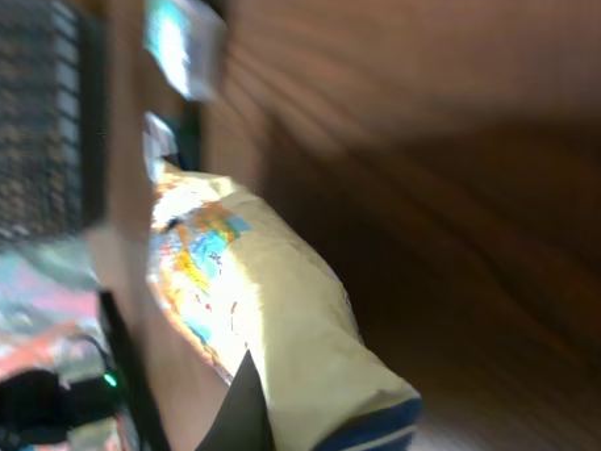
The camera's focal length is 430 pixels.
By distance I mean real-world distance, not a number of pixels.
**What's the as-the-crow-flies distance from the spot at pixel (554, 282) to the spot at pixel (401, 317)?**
6.1 cm

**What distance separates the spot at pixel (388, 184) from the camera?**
16.7 cm

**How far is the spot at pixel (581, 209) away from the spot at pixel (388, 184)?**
6.8 cm

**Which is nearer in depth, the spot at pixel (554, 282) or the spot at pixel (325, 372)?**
The spot at pixel (325, 372)

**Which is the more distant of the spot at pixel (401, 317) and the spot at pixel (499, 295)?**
The spot at pixel (401, 317)

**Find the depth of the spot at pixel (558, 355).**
12.2 cm

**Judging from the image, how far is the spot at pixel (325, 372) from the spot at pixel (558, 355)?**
8.4 cm

